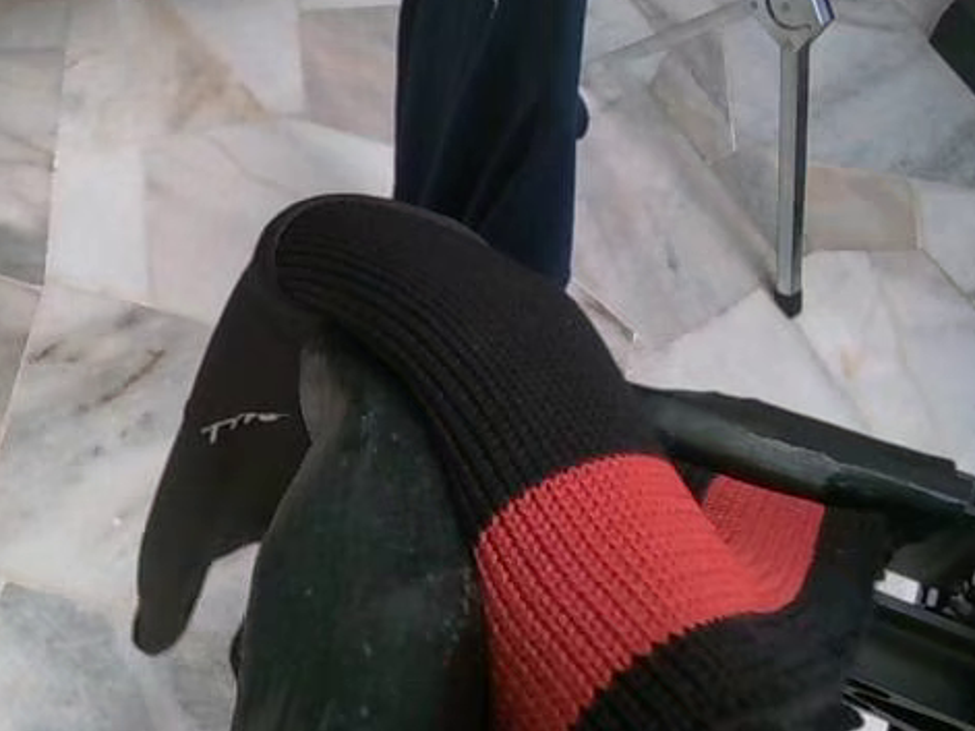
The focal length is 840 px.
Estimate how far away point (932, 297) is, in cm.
106.3
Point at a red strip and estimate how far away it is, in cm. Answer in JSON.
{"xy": [605, 564], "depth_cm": 6.9}
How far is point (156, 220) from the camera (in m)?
1.015
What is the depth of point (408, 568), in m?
0.072
